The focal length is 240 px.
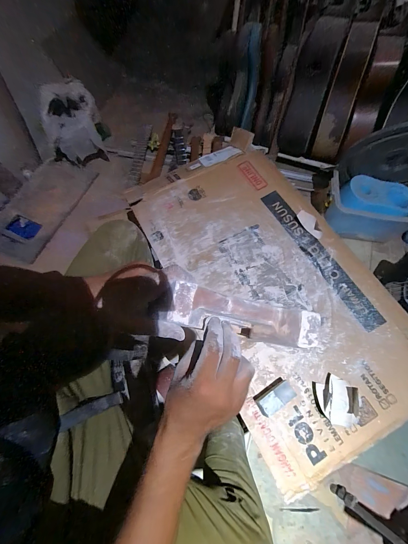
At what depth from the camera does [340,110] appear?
3.697 feet

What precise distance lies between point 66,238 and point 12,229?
9.66 inches

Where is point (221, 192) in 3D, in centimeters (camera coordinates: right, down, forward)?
(6.2, -27.9, 83.2)

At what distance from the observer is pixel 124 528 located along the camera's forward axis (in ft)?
0.817

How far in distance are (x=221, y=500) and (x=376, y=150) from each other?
123.3cm

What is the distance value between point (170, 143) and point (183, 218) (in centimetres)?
76.5

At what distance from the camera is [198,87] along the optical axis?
1.334 metres

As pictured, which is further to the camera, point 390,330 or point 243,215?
point 243,215

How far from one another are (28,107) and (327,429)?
1.722 meters

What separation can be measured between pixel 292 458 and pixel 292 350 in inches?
9.31

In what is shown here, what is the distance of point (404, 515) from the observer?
2.657ft

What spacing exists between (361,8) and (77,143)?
133.8 centimetres

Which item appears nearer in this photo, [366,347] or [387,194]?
[366,347]

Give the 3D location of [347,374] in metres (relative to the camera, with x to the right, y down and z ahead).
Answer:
(0.363, 0.259, 0.600)

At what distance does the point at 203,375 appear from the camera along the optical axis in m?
0.248

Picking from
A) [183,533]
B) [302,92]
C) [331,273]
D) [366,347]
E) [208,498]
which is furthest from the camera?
[302,92]

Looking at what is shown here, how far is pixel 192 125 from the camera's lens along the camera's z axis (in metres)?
1.462

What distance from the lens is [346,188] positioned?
1123 millimetres

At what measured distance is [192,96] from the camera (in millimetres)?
1387

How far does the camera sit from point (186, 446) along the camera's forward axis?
26.6 cm

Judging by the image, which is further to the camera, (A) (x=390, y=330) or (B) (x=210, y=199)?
(B) (x=210, y=199)

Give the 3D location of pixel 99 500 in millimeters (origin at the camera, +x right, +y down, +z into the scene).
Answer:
(-170, 373, 381)

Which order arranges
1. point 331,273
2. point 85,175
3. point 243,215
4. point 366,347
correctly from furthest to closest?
point 85,175 > point 243,215 > point 331,273 > point 366,347
